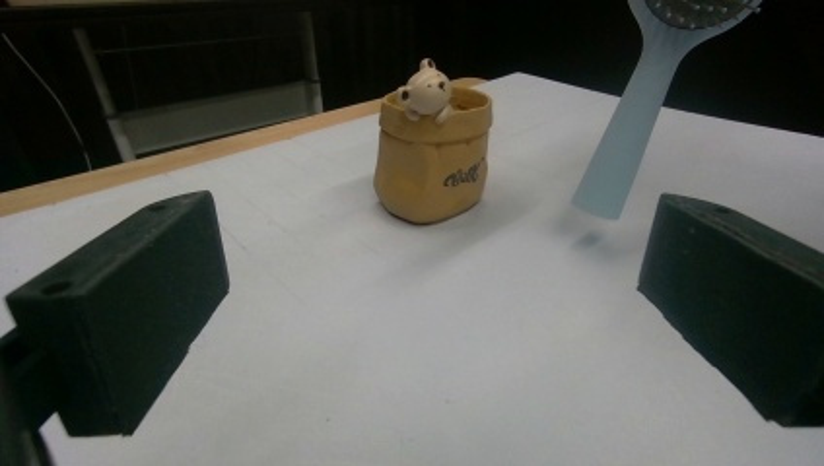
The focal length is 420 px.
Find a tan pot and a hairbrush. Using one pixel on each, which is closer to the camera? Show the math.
Tan pot: at (430, 169), depth ≈ 27.3 cm
Hairbrush: at (679, 24), depth ≈ 23.0 cm
Comparison: 23.0 < 27.3
Closer to the camera: hairbrush
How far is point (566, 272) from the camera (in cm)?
25.6
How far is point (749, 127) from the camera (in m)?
0.484
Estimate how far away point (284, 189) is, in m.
0.342
